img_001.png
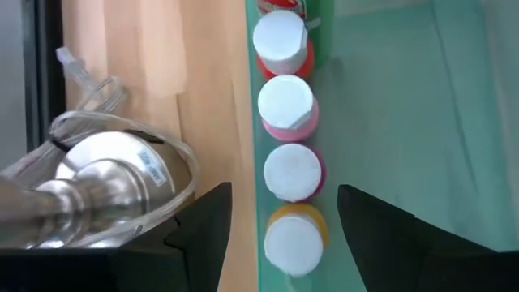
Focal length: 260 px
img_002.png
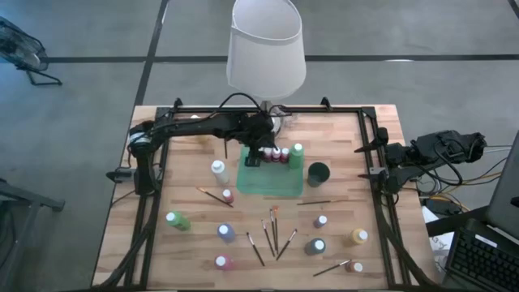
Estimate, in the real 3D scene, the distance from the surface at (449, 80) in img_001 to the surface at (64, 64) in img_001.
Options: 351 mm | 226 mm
351 mm

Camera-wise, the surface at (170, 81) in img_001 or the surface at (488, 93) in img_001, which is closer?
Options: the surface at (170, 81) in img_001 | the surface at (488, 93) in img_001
the surface at (488, 93) in img_001

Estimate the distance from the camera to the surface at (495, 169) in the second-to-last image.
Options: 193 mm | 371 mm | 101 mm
193 mm

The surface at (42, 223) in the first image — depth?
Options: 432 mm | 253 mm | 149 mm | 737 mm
149 mm

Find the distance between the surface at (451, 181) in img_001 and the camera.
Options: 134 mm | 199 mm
199 mm

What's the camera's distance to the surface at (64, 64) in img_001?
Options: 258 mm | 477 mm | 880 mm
258 mm

